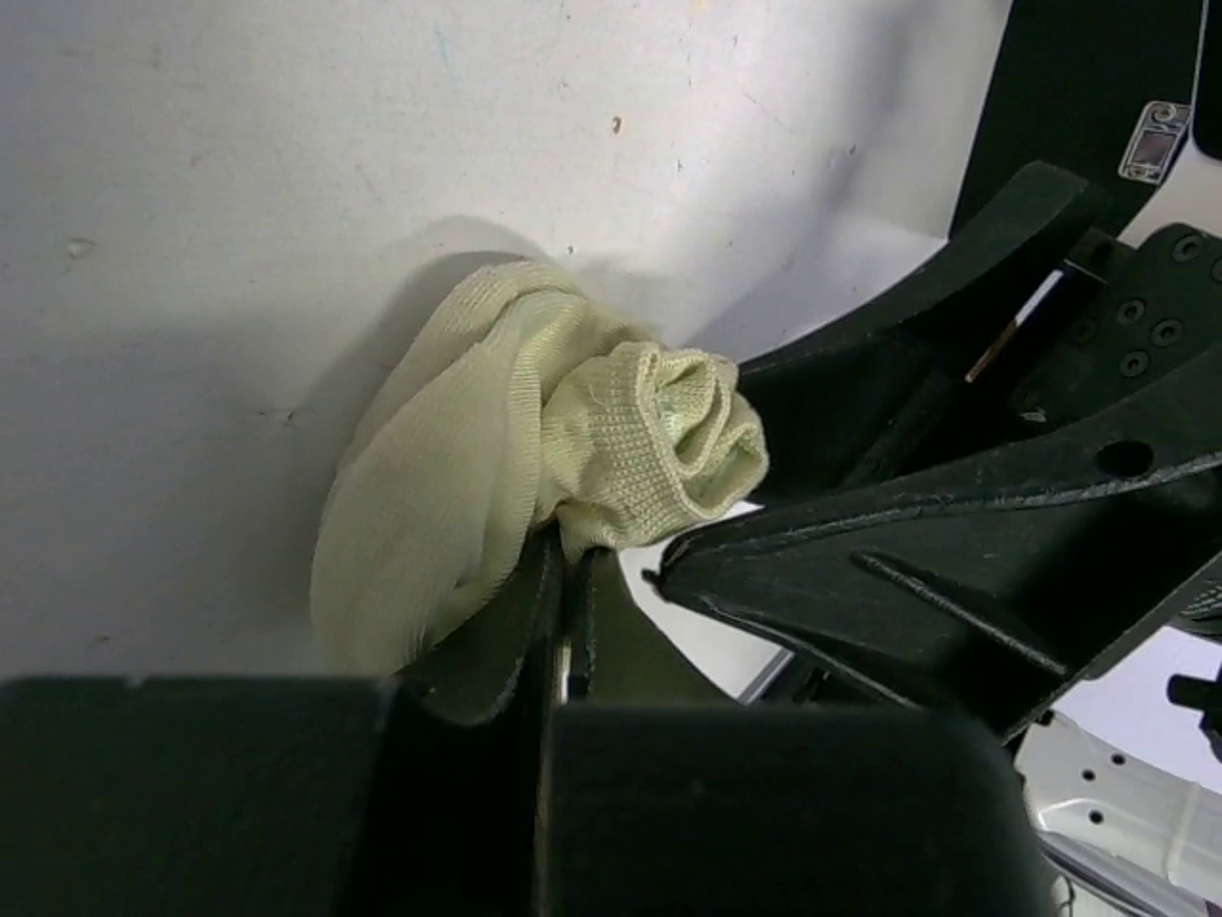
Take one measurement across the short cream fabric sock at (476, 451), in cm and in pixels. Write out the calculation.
Physical span ≈ 6.7 cm
Edge pixels: (321, 525), (692, 349)
Apparent span = √((692 − 321)² + (525 − 349)²) = 411 px
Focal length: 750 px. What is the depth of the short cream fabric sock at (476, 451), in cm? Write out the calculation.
Depth = focal length × physical span / apparent span = 750 × 6.7 / 411 = 12.2 cm
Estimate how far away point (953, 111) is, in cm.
29.2
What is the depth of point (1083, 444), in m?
0.127
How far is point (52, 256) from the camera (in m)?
0.072
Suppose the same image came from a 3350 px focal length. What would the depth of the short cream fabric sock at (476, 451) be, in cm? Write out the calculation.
Depth = focal length × physical span / apparent span = 3350 × 6.7 / 411 = 54.6 cm
